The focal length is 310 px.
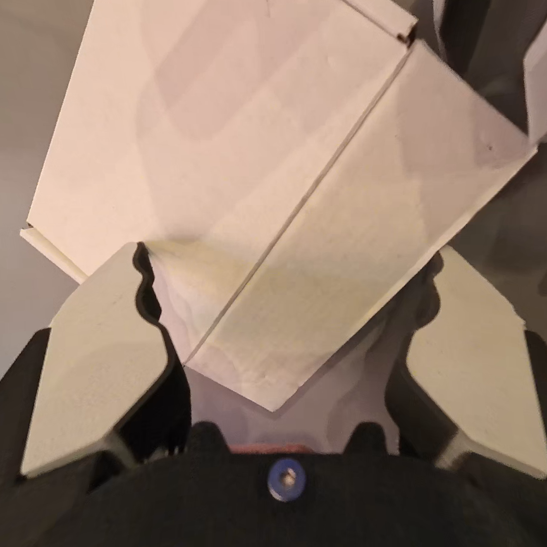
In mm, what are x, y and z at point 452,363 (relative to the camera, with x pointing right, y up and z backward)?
(41, -21, -71)

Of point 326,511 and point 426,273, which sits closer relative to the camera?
point 326,511

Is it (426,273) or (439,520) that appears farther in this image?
(426,273)

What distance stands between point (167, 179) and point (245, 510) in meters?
0.110

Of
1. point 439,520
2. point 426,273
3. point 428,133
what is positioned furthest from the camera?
point 426,273

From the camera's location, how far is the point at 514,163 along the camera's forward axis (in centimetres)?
9.3

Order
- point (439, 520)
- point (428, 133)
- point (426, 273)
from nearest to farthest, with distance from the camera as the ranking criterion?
1. point (439, 520)
2. point (428, 133)
3. point (426, 273)

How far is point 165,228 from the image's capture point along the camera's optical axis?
0.130 meters

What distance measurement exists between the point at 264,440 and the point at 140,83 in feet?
0.713

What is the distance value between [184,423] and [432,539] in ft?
0.703

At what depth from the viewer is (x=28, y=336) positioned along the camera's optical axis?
275mm

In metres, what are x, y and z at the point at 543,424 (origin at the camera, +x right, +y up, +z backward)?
(0.052, -0.029, -0.058)

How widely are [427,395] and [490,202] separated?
11.0 cm

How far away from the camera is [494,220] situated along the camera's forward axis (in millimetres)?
134

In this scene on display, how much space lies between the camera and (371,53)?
3.44 inches

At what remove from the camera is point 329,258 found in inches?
4.56

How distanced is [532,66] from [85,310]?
0.132 metres

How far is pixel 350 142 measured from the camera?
97 millimetres

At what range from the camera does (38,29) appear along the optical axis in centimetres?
18.4

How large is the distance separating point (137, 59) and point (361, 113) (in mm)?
83

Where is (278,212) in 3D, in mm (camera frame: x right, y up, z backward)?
(2, 22, -112)

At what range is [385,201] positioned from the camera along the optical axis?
104 mm
